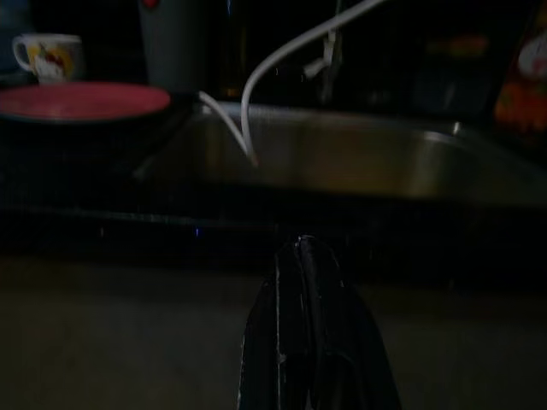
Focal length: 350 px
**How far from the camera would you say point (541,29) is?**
55.3 cm

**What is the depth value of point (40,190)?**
25.9 cm

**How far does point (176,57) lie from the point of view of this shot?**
60.6 cm

